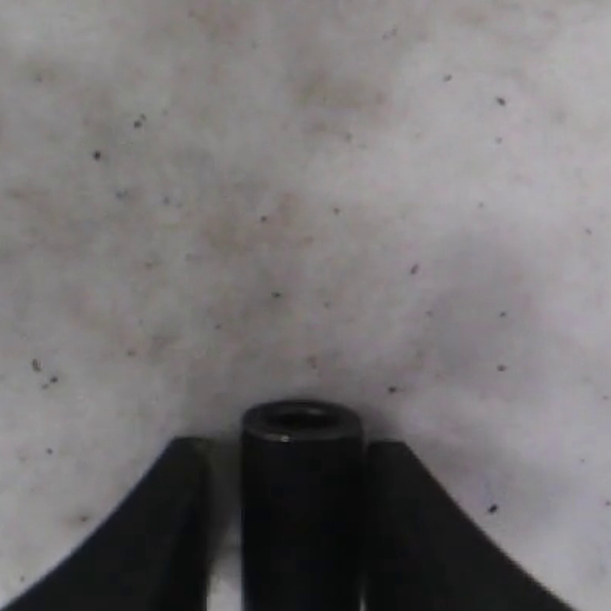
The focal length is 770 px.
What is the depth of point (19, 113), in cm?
10.9
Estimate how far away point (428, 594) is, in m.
0.077
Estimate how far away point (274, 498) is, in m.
0.104
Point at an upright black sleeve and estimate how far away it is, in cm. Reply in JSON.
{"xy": [301, 561], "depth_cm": 10.5}
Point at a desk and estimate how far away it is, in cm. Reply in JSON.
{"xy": [271, 121], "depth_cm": 11.1}
